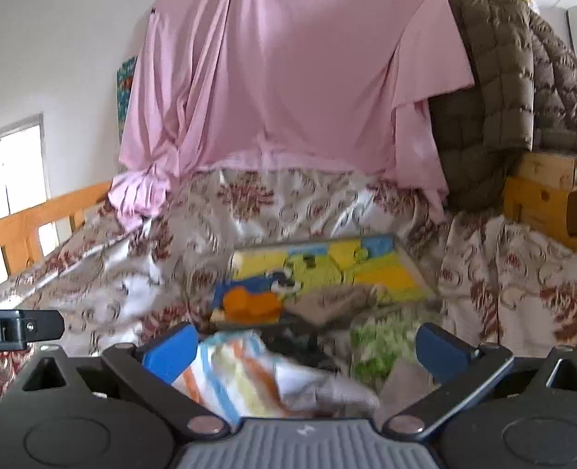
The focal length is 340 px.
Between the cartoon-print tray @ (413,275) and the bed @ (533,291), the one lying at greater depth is the cartoon-print tray.
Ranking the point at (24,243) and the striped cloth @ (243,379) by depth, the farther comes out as the point at (24,243).
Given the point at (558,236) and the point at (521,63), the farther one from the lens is the point at (521,63).
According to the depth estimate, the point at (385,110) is 42.7 inches from the camera.
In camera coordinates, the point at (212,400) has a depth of 11.4 inches.
